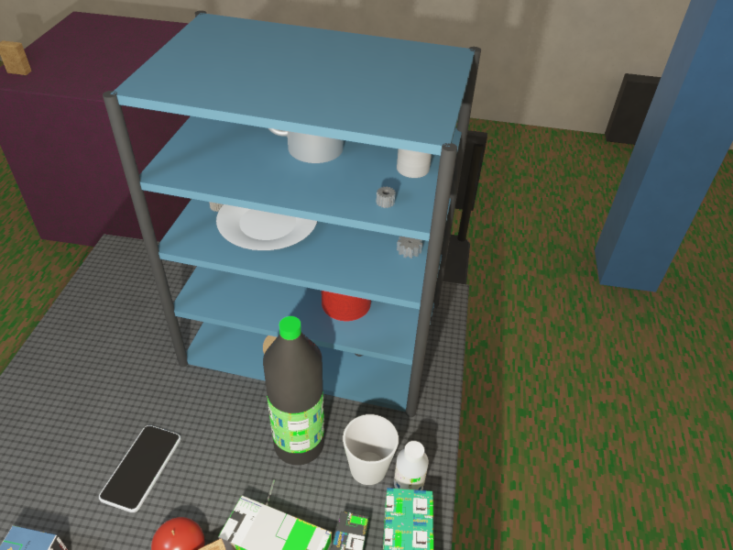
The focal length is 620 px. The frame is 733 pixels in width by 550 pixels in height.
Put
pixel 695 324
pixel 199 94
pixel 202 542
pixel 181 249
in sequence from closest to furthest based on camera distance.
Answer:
pixel 199 94 → pixel 202 542 → pixel 181 249 → pixel 695 324

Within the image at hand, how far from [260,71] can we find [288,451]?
0.60 meters

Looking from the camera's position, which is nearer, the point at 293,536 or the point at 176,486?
the point at 293,536

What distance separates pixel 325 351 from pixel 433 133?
57.9 centimetres

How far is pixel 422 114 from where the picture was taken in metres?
0.80

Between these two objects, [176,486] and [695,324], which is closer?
[176,486]

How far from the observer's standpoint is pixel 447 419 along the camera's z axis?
44.71 inches

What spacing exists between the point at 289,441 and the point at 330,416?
136 millimetres

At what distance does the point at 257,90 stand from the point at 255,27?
206 millimetres

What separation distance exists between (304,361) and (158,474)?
0.35 metres

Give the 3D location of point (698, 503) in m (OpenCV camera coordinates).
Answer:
(1.012, 0.697, 1.903)

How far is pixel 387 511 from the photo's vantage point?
934mm

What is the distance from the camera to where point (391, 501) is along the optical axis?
945 millimetres

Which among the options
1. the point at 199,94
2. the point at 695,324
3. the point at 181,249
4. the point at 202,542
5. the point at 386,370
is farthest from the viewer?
the point at 695,324

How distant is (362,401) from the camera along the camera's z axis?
1.15 meters

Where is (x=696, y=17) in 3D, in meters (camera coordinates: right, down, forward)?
(1.014, -0.789, 1.917)

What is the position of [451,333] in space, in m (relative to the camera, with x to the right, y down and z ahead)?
(0.174, 0.120, 1.285)

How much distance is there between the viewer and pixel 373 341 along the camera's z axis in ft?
3.50

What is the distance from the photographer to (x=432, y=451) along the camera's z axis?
1088 millimetres

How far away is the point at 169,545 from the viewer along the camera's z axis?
2.920 ft

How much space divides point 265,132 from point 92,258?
630 millimetres

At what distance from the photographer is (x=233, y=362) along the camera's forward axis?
1195 mm
